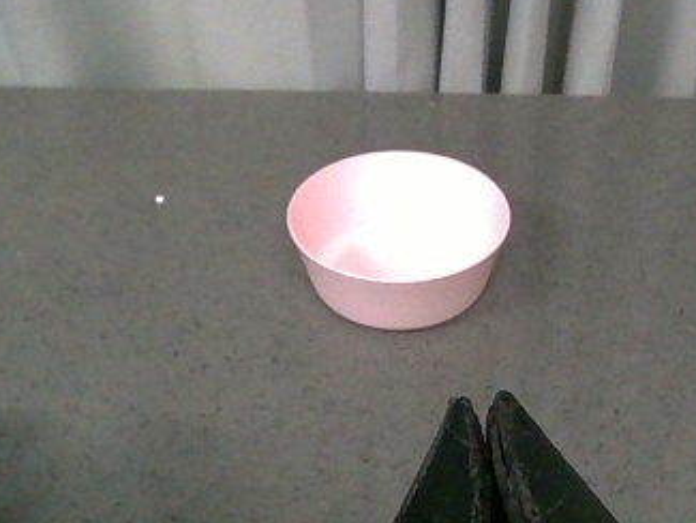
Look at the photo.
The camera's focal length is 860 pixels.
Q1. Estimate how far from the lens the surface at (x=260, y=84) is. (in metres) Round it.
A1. I'd say 0.69 m.

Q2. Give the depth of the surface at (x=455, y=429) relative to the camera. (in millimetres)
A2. The surface at (x=455, y=429) sits about 90 mm away.

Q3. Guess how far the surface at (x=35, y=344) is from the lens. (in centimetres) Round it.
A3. 46 cm or so.

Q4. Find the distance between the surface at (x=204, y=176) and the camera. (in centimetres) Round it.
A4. Depth: 58 cm.

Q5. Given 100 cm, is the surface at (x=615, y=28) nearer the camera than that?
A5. yes

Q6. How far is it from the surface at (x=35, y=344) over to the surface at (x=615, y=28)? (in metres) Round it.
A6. Straight line: 0.45 m.

